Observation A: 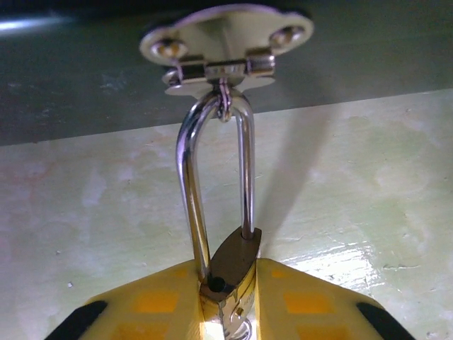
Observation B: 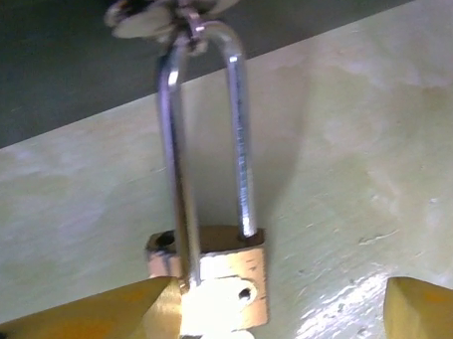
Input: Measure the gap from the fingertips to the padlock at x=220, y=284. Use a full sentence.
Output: The gap from the gripper tips to the padlock at x=220, y=284 is around 1.7 cm.
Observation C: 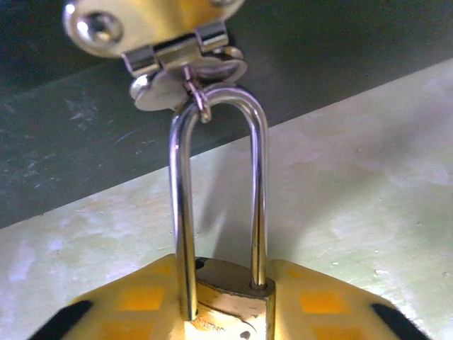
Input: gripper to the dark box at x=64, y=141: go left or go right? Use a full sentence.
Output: To center on the dark box at x=64, y=141, the arm must translate left.
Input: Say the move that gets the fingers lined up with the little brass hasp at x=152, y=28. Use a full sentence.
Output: Before approaching the little brass hasp at x=152, y=28, the arm must first move 1.4 cm to the left and 7.1 cm up.
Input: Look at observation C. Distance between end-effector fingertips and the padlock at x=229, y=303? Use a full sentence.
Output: The straight-line distance between the gripper tips and the padlock at x=229, y=303 is 2.0 cm.
